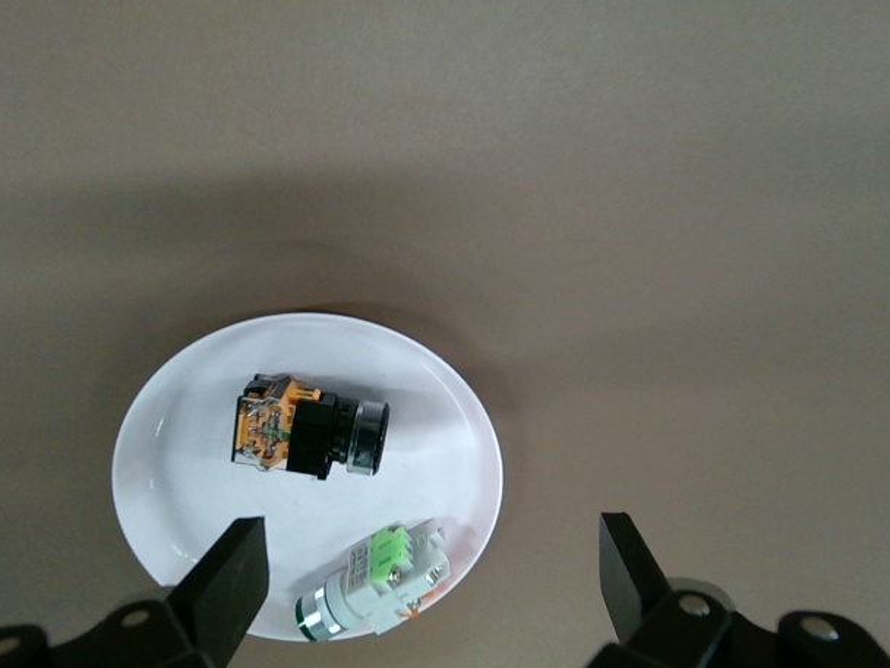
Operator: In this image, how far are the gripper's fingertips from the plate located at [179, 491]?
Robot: 7.2 in
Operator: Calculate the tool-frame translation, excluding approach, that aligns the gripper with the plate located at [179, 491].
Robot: left: 5.3 in, down: 1.6 in
